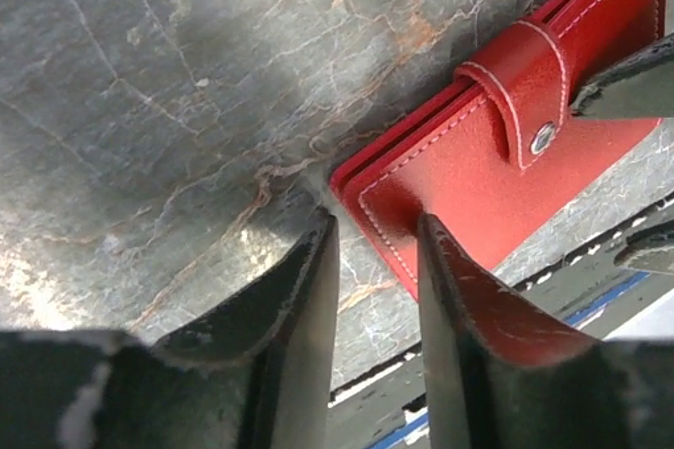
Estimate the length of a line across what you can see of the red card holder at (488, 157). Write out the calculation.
Physical span ≈ 10.7 cm
Edges: (378, 249), (664, 8)
Span in pixels = √((664 - 378)² + (249 - 8)²) = 374 px
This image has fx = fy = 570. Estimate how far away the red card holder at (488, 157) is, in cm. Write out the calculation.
Depth = focal length · physical span / span in pixels = 570 · 10.7 / 374 = 16.3 cm
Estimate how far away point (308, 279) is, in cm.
10.0
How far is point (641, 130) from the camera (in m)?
0.198
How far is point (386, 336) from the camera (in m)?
0.204
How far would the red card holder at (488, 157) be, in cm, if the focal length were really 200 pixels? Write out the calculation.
Depth = focal length · physical span / span in pixels = 200 · 10.7 / 374 = 5.7 cm
